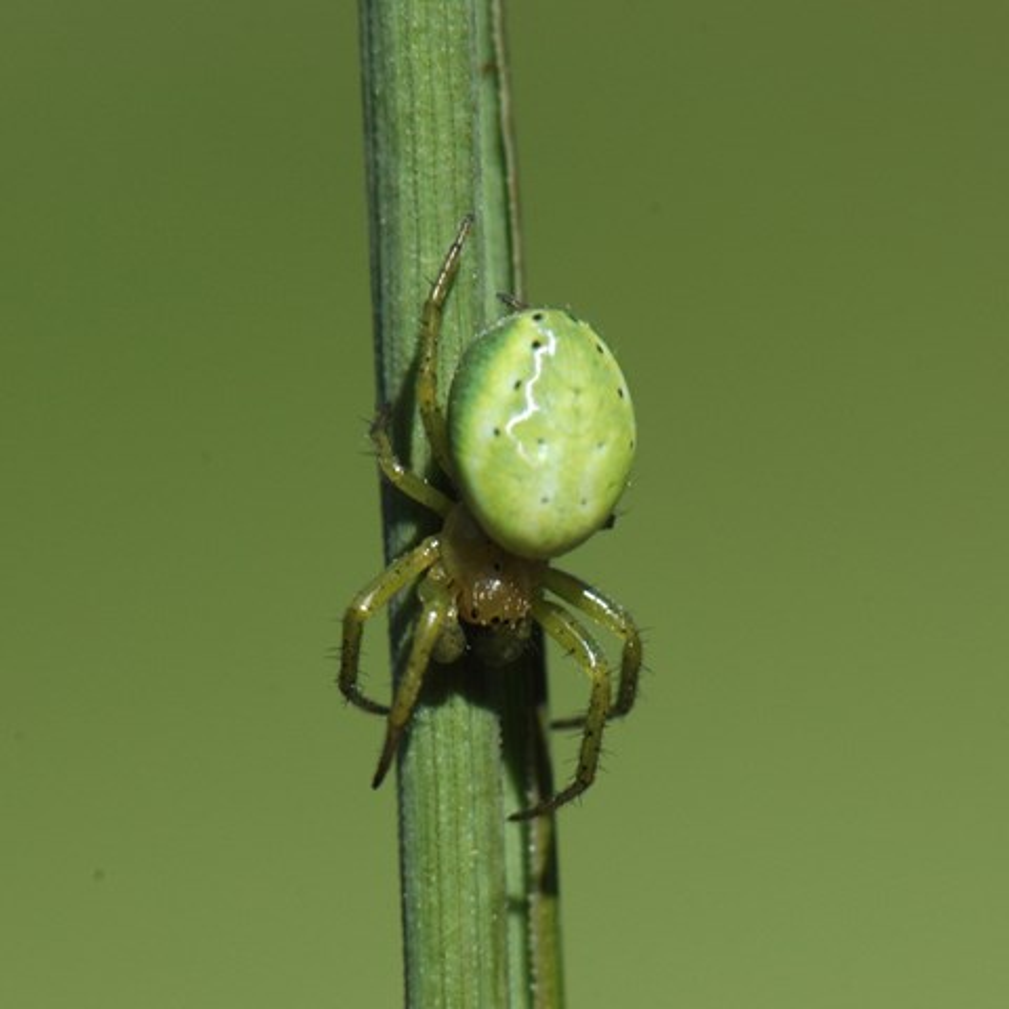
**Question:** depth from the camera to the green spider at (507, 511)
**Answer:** 5.8 cm

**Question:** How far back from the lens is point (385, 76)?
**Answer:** 5.1 cm

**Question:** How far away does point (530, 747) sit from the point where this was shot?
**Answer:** 5.6 cm

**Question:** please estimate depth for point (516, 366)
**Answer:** 5.6 cm

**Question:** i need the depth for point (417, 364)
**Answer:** 5.3 cm

